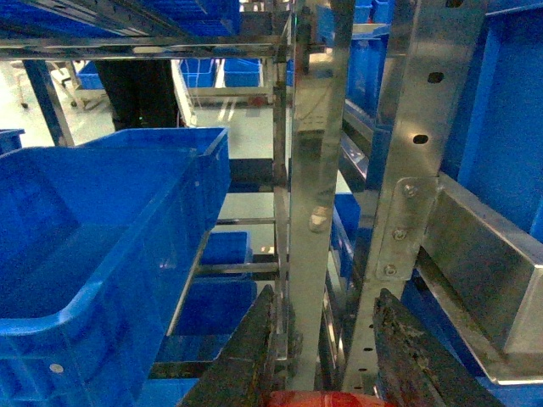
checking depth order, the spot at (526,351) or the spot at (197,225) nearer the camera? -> The nearer one is the spot at (526,351).
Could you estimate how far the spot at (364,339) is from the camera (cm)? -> Somewhere near 42.9 centimeters.
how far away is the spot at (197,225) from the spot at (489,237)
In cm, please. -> Straight line: 46.3 centimeters.
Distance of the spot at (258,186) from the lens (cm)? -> That's 98.9 centimeters.
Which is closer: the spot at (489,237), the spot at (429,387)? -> The nearer one is the spot at (429,387).
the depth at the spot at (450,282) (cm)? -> 29.2 centimeters or so.
